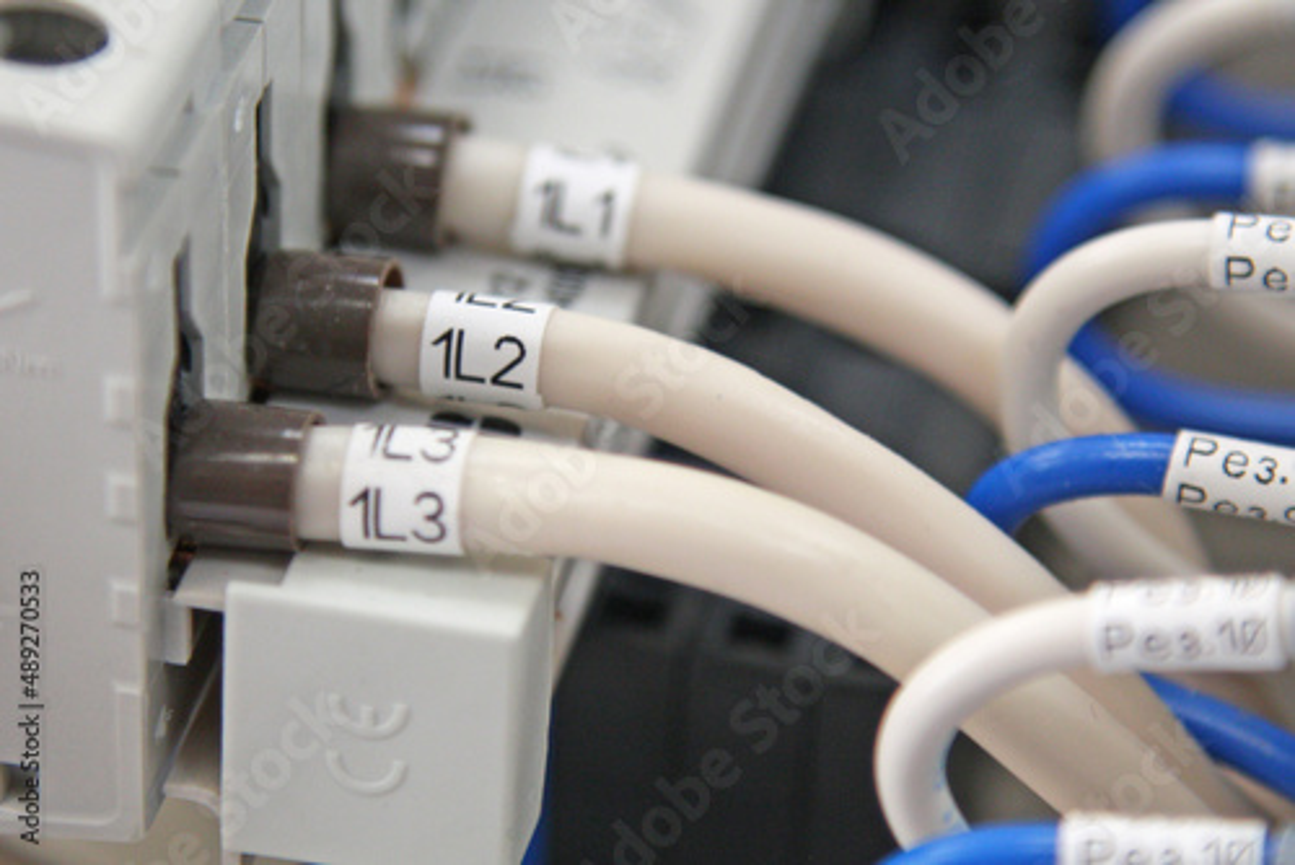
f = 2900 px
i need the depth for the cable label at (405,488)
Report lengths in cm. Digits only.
14.8
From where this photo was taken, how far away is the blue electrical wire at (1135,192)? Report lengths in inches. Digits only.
7.0
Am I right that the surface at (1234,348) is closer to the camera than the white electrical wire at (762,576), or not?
no
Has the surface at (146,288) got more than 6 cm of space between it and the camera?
yes
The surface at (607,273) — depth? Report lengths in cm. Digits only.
17.3
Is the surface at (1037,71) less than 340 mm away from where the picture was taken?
yes
